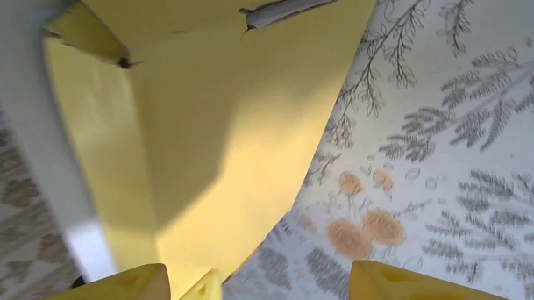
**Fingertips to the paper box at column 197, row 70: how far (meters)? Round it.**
0.06 meters.

